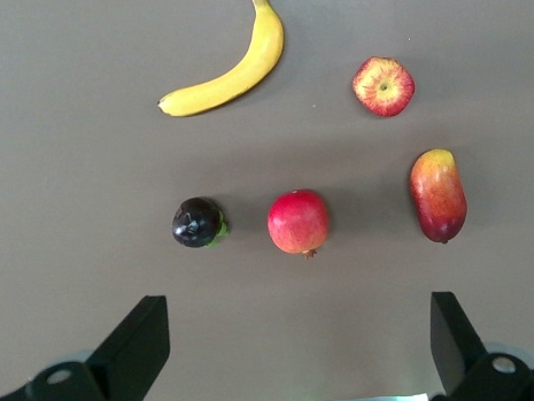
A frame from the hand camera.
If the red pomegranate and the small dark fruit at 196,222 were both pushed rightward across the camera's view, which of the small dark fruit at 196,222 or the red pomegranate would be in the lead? The red pomegranate
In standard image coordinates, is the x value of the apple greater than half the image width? Yes
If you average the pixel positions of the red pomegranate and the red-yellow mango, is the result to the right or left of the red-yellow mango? Left
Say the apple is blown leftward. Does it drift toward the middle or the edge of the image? The middle
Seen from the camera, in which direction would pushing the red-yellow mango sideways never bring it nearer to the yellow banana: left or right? Right
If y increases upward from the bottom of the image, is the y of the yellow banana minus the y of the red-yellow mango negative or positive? Positive
